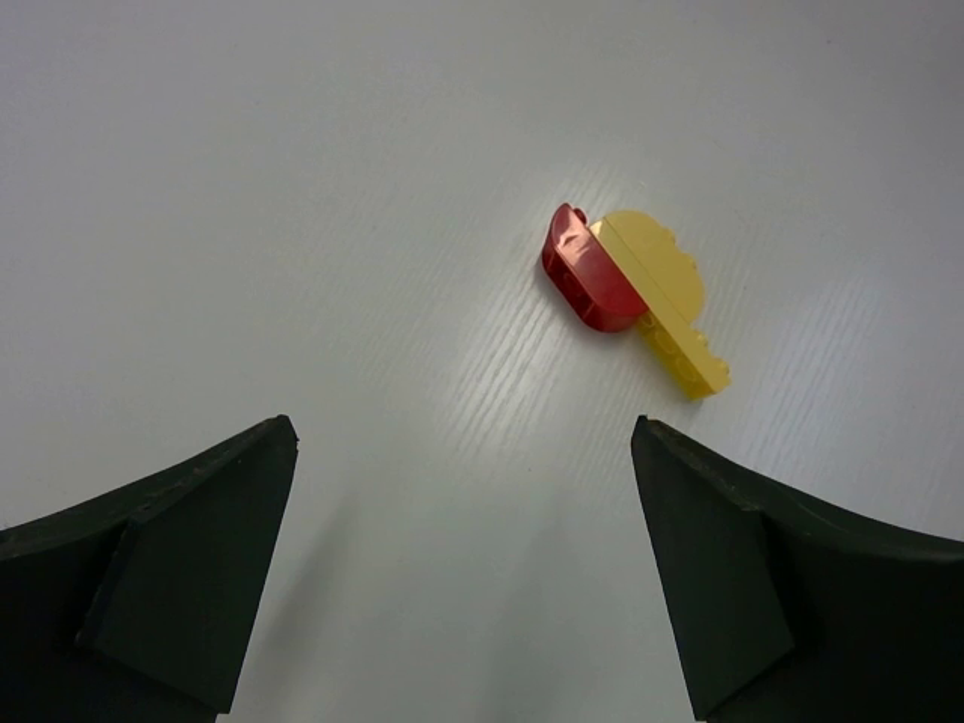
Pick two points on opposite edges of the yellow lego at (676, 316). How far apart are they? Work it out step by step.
True size ≈ 9.2 cm
Edge pixels: (626, 211), (714, 393)
Size in pixels = √((714 − 626)² + (393 − 211)²) = 202 px
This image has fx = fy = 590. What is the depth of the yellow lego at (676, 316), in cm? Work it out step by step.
Depth = focal length × true size / size in pixels = 590 × 9.2 / 202 = 26.9 cm
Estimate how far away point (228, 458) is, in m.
0.11
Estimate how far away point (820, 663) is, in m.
0.07
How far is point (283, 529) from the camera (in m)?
0.27
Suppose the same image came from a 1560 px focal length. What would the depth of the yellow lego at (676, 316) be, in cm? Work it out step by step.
Depth = focal length × true size / size in pixels = 1560 × 9.2 / 202 = 71.0 cm
